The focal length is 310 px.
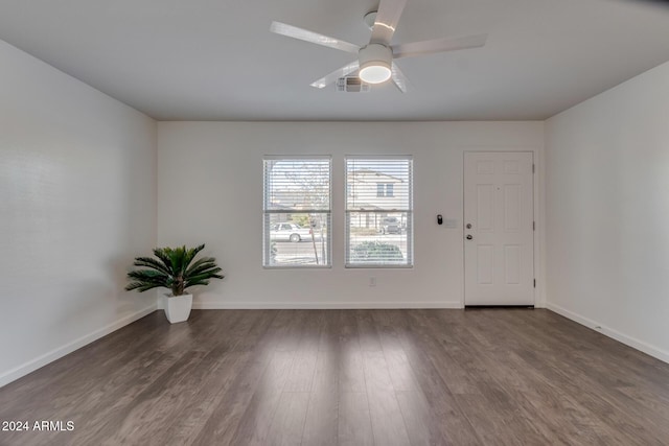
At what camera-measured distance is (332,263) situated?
4.16 metres

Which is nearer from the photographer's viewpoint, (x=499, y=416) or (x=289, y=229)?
(x=499, y=416)

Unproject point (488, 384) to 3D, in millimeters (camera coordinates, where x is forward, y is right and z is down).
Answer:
(2248, 1124, 1182)

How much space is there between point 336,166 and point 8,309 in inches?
134

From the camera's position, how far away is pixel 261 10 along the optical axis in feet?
6.40

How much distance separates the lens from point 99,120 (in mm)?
3205

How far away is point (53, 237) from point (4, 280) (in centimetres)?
49

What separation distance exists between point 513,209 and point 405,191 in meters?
1.48

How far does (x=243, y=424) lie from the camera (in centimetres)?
183

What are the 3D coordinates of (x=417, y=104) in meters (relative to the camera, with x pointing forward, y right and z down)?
(3.54, 0.95, -1.36)

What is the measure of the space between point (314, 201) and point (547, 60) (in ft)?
9.25

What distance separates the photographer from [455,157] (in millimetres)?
4164

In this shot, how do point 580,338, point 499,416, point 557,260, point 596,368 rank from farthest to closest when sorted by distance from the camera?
point 557,260, point 580,338, point 596,368, point 499,416

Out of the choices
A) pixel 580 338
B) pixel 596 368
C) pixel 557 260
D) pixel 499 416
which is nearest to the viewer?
pixel 499 416

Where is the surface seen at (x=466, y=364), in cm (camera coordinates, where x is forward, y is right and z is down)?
(257, 110, 118)

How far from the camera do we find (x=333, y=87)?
120 inches

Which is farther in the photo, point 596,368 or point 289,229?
point 289,229

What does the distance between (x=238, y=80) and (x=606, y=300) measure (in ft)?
14.3

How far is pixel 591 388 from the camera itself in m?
2.21

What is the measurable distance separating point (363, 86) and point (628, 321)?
3.43 m

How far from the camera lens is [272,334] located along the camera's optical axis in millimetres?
3234

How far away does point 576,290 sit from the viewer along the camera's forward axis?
3.63m

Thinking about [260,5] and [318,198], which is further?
[318,198]
